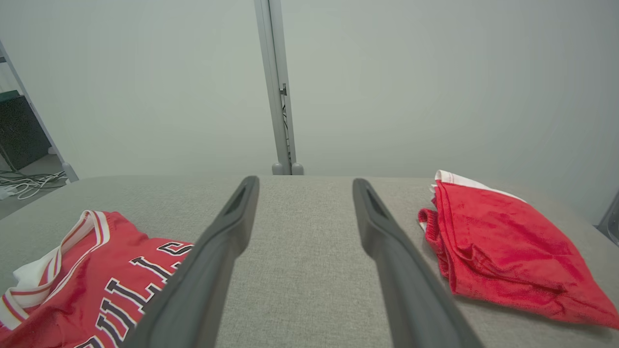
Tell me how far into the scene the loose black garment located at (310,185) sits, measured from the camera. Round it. I don't see the loose black garment anywhere in the frame.
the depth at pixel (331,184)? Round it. 0.47 meters.
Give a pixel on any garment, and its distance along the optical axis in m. (94,271), 0.25 meters
